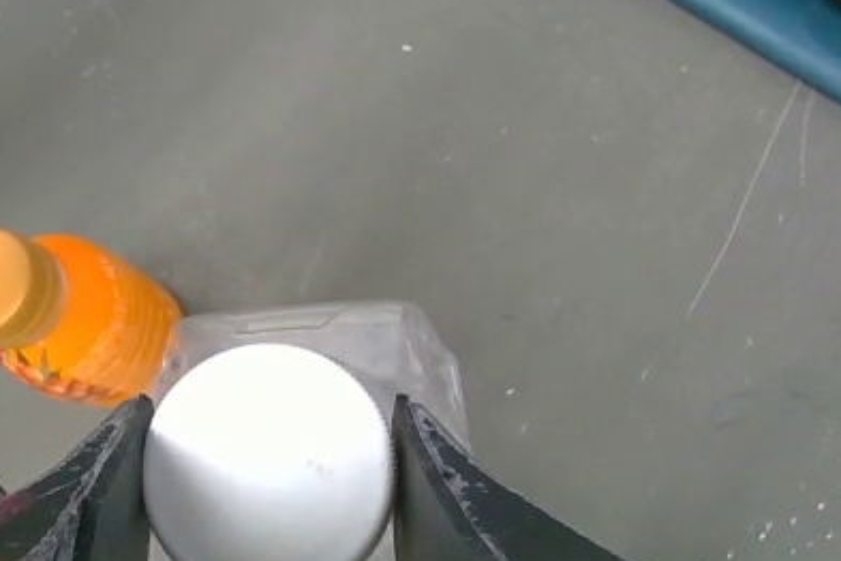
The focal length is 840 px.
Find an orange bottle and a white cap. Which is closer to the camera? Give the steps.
Orange bottle: pixel (69, 317), depth ~ 30.4 cm
White cap: pixel (268, 463), depth ~ 12.7 cm
Depths: 12.7 < 30.4
Answer: white cap
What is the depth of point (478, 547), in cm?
8.6
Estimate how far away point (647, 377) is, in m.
0.339
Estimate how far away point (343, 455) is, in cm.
12.7
